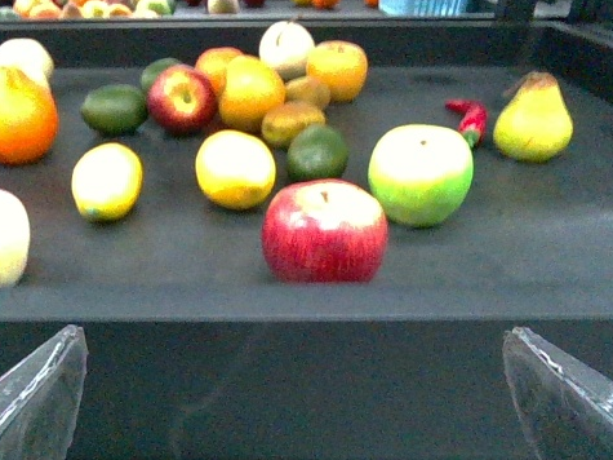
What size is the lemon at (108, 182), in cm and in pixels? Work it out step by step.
Real size ≈ 6.1 cm
Endpoints: (71, 182), (142, 182)
Apparent size = 142 − 71 = 71 px
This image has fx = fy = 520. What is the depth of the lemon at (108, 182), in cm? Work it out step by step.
Distance = focal length × real size / apparent size = 520 × 6.1 / 71 = 44.7 cm
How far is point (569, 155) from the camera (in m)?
0.57
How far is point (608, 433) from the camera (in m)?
0.07
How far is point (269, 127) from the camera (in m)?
0.56
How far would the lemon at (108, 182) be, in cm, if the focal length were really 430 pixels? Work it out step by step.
Distance = focal length × real size / apparent size = 430 × 6.1 / 71 = 36.9 cm
